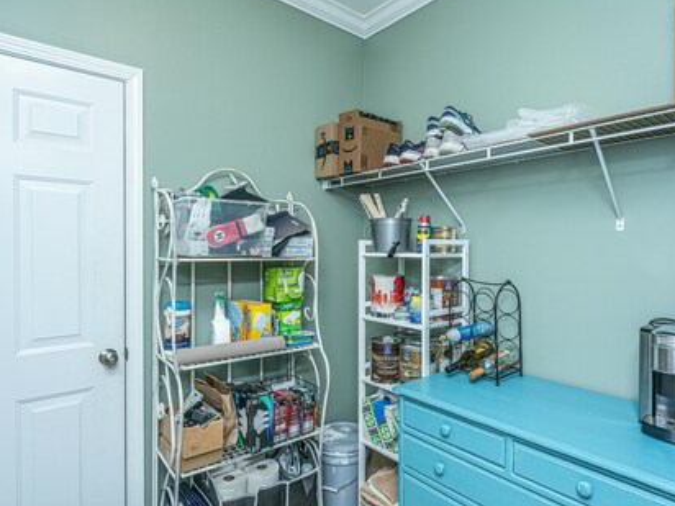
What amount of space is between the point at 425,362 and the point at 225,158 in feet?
4.64

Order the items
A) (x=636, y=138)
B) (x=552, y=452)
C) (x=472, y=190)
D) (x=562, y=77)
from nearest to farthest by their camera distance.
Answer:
(x=552, y=452) → (x=636, y=138) → (x=562, y=77) → (x=472, y=190)

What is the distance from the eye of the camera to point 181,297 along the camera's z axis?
210 centimetres

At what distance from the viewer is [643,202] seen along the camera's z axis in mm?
1559

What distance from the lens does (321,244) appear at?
262 cm

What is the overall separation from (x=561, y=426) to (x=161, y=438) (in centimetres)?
164

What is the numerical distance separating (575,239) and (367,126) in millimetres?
1198

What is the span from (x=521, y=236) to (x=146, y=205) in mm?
1710

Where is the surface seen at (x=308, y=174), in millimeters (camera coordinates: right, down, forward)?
(-158, -462, 2567)

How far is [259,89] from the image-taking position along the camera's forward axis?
2371 millimetres

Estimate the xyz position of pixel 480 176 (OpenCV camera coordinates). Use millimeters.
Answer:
(725, -386, 2134)

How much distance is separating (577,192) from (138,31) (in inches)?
80.6

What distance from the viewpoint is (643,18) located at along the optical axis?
1.55 meters

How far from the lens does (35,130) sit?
5.86ft

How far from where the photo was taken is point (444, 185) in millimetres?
2307

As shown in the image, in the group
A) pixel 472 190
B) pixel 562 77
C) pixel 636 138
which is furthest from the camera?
pixel 472 190

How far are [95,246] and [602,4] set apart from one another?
2.31m

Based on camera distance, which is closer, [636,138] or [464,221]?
[636,138]

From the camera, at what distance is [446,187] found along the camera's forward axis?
2.30m

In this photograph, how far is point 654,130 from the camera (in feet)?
4.56

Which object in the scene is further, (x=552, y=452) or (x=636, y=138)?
(x=636, y=138)

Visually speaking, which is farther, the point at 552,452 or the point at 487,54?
the point at 487,54

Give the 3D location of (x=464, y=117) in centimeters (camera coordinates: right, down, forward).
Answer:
(60, -64, 200)
